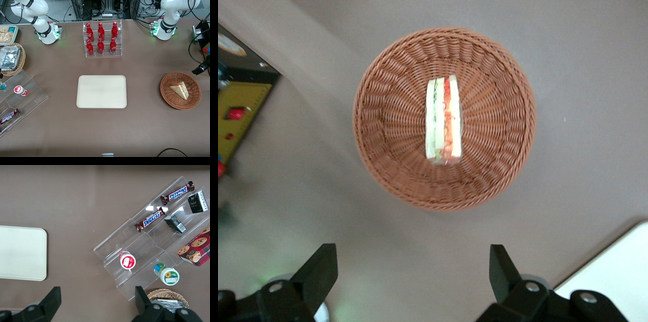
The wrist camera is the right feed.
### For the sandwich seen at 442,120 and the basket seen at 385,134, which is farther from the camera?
The basket.

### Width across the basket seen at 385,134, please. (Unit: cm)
Approximately 29.1 cm.

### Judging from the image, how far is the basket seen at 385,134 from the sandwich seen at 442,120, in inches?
Approximately 5.6 in.

